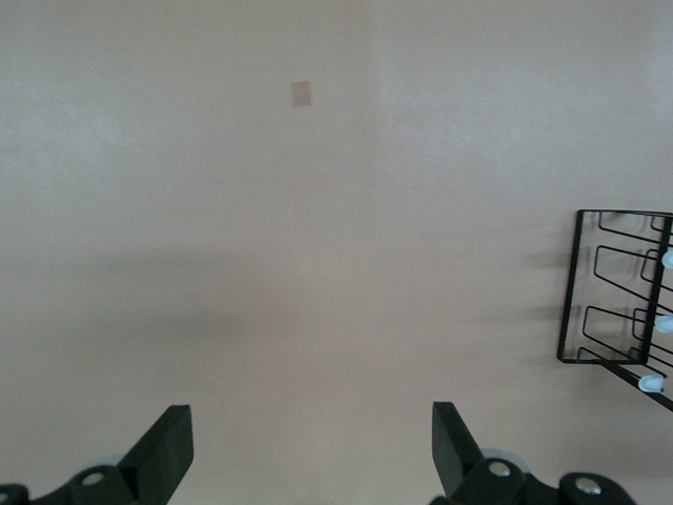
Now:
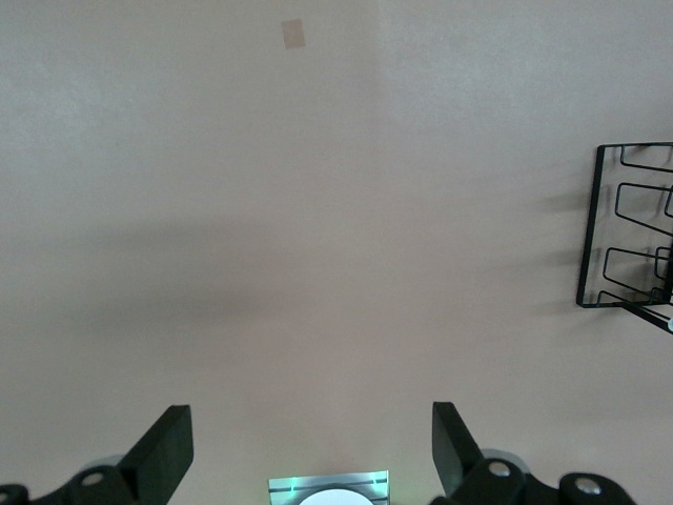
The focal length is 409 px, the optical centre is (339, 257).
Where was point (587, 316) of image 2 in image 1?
[566, 372]
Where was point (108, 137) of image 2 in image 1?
[124, 174]
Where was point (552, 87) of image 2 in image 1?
[535, 155]
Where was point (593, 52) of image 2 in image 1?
[573, 126]
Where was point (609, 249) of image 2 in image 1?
[588, 308]
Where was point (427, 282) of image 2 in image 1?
[413, 328]
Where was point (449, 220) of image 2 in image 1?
[436, 270]
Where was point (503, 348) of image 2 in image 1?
[485, 398]
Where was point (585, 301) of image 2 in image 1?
[565, 356]
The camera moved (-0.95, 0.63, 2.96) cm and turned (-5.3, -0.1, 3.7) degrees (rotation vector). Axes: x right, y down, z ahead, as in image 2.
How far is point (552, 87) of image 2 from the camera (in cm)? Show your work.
Match in image 1: (535, 155)
Lens distortion: small
With the camera's turn undone = (535, 155) rotated by (5.3, 0.1, -3.7) degrees = (533, 101)
Disparity in x = 533 - 552 = -19 px
Pixels from centre = 533 - 339 = 194 px
Depth = (focal length * move right - pixels from centre * move ahead) / disparity = (409 * (-0.95) - 194 * 2.96) / (-19) = (-388.55 - 574.24) / (-19) = -962.79 / (-19) = 50.7 cm
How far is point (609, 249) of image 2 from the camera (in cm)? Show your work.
Match in image 1: (588, 308)
Lens distortion: small
With the camera's turn undone = (588, 308) rotated by (5.3, 0.1, -3.7) degrees = (589, 254)
Disparity in x = 589 - 609 = -20 px
Pixels from centre = 589 - 339 = 250 px
Depth = (focal length * move right - pixels from centre * move ahead) / disparity = (409 * (-0.95) - 250 * 2.96) / (-20) = (-388.55 - 740) / (-20) = -1128.55 / (-20) = 56.4 cm
